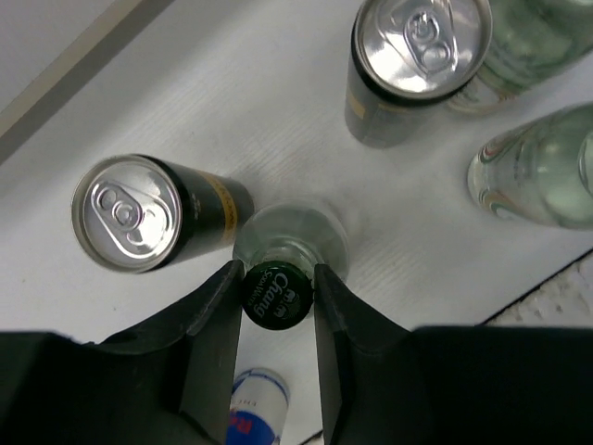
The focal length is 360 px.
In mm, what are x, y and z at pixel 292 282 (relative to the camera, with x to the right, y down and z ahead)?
(0, 20, 132)

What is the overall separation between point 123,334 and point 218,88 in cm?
26.3

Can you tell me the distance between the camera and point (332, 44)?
0.287m

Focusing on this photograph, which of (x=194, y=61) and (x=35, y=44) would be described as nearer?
(x=35, y=44)

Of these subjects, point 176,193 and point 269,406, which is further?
point 269,406

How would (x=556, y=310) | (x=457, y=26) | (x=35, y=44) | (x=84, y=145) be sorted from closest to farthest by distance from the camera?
1. (x=457, y=26)
2. (x=35, y=44)
3. (x=556, y=310)
4. (x=84, y=145)

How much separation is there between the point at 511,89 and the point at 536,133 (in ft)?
0.125

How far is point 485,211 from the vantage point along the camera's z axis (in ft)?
0.920

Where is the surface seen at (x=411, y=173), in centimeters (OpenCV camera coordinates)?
(9.4, -4.3, 28.6)

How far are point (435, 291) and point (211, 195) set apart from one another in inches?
7.67

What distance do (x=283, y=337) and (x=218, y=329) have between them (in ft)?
0.707

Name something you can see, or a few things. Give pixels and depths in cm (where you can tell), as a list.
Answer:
- silver-blue-red can (255, 408): 25.5 cm
- upright clear bottle (292, 236)

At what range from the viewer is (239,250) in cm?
17.7

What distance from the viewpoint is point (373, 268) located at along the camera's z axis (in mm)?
294

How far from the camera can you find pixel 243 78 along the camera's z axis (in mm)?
296

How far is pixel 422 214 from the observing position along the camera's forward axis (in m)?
0.287

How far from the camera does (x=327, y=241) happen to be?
18.3 cm

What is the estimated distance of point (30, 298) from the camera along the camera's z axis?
332 mm
